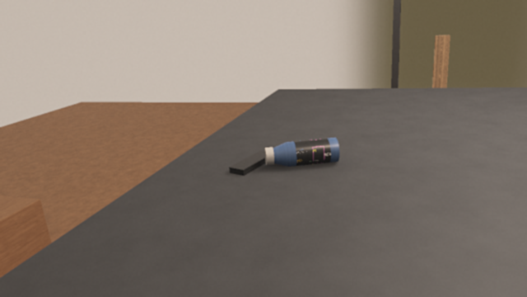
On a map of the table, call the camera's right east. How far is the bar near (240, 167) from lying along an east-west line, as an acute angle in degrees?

56 deg.

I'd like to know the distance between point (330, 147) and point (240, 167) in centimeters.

16 centimeters.

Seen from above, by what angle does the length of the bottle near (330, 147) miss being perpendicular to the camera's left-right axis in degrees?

85 deg.

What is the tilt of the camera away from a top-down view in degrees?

72 deg.

